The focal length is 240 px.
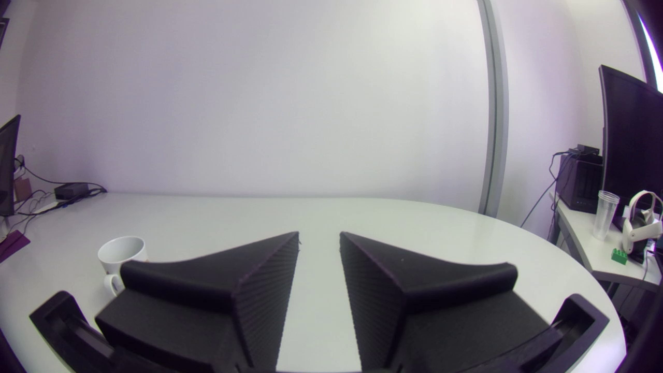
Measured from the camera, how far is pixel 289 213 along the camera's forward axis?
25.81 inches

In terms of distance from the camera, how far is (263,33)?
2.195ft

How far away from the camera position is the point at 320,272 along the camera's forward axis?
384 millimetres

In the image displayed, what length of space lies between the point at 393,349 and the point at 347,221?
55.2 cm

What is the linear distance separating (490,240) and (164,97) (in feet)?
3.624

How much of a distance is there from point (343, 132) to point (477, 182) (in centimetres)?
59.7

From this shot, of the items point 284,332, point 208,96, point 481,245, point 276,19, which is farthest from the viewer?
point 208,96

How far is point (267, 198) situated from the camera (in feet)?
2.575

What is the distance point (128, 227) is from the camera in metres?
0.487

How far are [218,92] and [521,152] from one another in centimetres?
127.8

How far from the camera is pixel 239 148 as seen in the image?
76.3 centimetres

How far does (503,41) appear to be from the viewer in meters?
0.464

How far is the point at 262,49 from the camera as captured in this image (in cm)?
68.4

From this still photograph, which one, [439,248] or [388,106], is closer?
[439,248]

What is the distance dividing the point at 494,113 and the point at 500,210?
0.564 meters

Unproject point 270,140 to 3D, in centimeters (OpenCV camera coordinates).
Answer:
(-17.1, -11.3, 76.1)

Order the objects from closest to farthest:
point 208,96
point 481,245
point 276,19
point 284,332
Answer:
point 284,332 → point 481,245 → point 276,19 → point 208,96

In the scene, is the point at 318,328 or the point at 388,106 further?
the point at 388,106

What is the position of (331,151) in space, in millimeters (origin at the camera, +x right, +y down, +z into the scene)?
(30, -79, 778)

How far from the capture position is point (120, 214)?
0.561m

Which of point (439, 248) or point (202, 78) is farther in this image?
point (202, 78)

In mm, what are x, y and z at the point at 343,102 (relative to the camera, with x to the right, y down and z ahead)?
(68, -234, 741)

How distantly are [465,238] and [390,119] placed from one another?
0.457 meters
